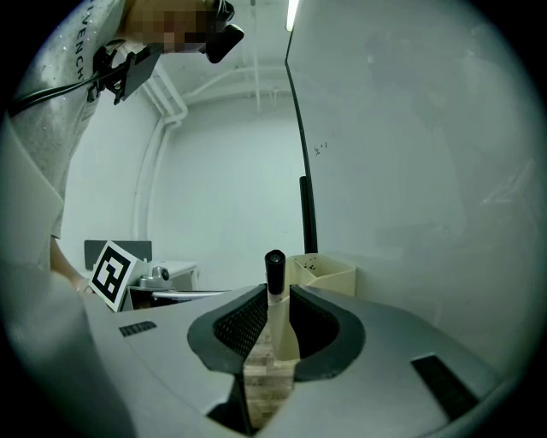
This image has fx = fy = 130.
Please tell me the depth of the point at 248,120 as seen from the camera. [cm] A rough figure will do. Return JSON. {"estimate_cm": 177}
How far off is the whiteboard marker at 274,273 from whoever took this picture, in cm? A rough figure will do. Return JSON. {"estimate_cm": 11}
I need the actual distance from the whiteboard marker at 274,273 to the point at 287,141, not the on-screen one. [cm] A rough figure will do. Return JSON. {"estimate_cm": 201}
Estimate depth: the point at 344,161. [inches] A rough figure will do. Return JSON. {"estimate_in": 6}
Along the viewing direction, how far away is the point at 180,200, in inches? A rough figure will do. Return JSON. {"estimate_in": 63}
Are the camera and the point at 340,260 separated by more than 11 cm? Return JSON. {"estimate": true}
